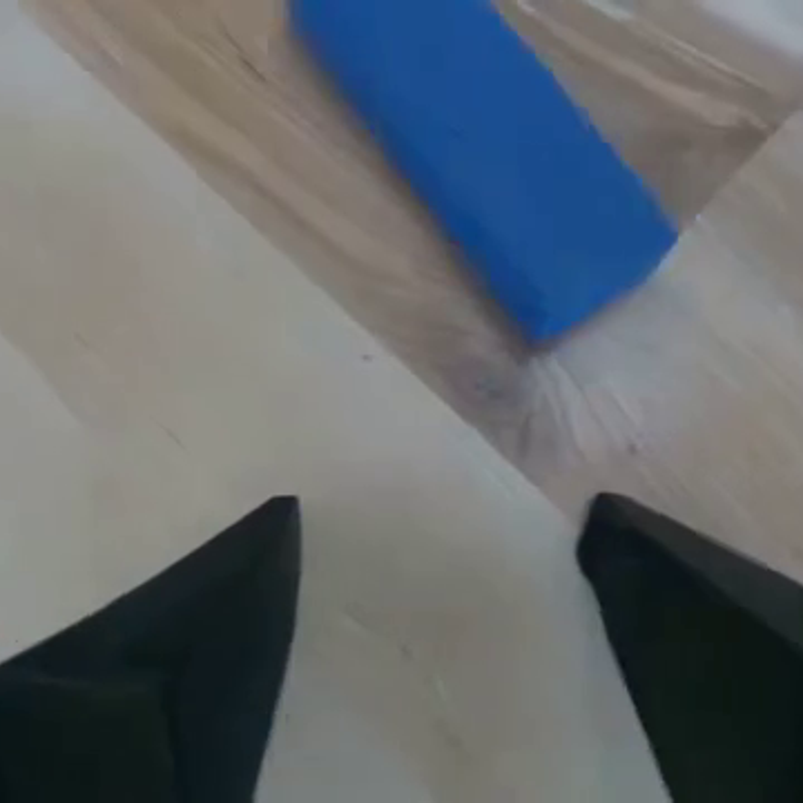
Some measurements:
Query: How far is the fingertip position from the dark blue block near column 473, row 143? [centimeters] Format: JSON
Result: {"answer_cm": 5.6}
